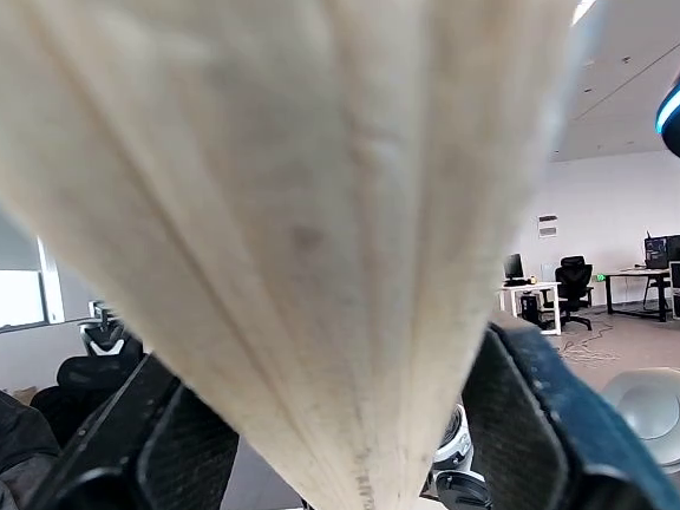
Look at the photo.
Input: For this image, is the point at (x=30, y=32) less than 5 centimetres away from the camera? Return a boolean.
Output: true
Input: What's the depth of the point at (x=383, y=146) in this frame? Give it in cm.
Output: 3.8 centimetres
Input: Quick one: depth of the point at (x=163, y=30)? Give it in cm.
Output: 3.4 centimetres
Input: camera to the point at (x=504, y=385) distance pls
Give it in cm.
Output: 6.1 centimetres
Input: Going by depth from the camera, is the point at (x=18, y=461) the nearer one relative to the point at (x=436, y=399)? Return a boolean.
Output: false
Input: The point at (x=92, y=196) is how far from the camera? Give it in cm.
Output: 4.0 centimetres
